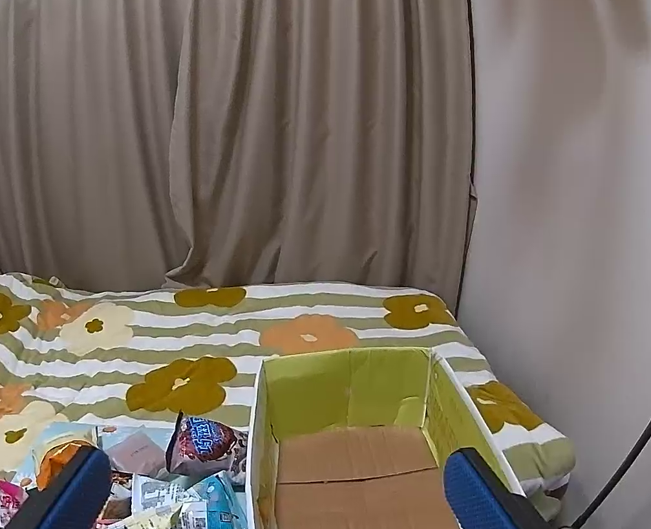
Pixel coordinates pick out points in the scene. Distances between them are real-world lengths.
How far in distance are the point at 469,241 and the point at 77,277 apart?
5.458 ft

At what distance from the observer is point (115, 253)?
149.9 cm

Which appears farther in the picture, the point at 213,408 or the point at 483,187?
the point at 483,187

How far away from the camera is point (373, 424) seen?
1.751 feet

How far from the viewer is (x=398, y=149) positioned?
4.674ft

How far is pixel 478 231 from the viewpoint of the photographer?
4.605 feet

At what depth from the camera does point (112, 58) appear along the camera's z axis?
1261 mm

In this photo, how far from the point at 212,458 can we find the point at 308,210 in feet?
3.921

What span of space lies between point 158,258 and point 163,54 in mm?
829

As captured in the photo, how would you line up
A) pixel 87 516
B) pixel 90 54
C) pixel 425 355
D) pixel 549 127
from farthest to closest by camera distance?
pixel 90 54 > pixel 549 127 > pixel 425 355 > pixel 87 516

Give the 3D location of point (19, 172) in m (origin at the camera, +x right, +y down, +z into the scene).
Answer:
(-1.281, -0.469, 1.313)

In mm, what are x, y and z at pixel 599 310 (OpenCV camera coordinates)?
(650, 71, 769)

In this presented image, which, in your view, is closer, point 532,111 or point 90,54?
point 532,111

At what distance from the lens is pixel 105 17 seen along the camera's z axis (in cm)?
121.3

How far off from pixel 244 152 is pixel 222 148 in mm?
83

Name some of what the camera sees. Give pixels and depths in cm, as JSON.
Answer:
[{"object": "green box", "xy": [365, 480], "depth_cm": 43.5}]

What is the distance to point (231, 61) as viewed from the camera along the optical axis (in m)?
1.316

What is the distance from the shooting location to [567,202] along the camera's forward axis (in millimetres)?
893
